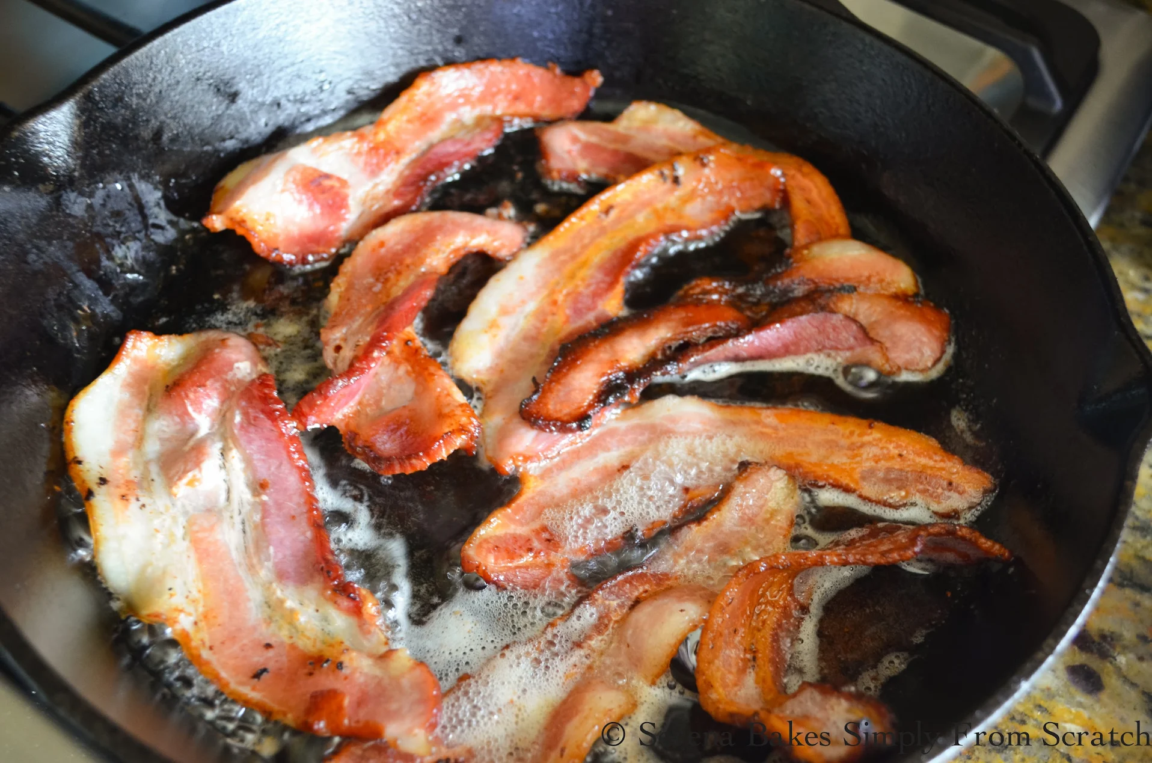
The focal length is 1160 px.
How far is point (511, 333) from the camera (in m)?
0.30
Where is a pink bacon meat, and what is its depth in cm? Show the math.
Pixel: (691, 466)
Opposite edges: (475, 530), (986, 475)
Size in pixels = sqrt((986 - 475)**2 + (530 - 475)**2) = 514 px
True size ~ 12.5 cm
Distance from the camera = focal length * true size / size in pixels = 1160 * 12.5 / 514 = 28.2 cm
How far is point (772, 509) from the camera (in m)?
0.27
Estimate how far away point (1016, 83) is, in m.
0.33
